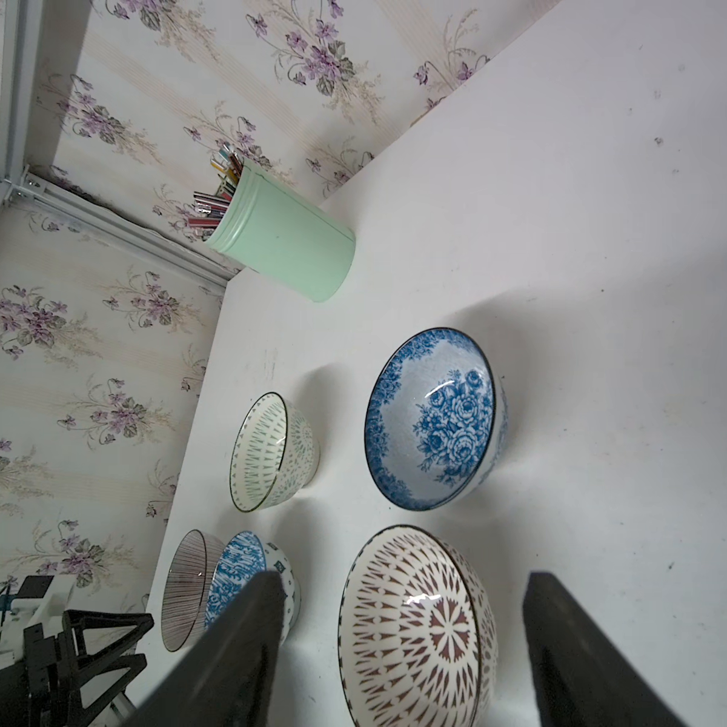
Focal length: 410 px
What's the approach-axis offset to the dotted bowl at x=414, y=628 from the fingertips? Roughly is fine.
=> 0.11m
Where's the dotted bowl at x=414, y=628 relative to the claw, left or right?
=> right
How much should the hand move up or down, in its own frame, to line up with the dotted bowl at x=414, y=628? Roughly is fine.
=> down by 0.18m
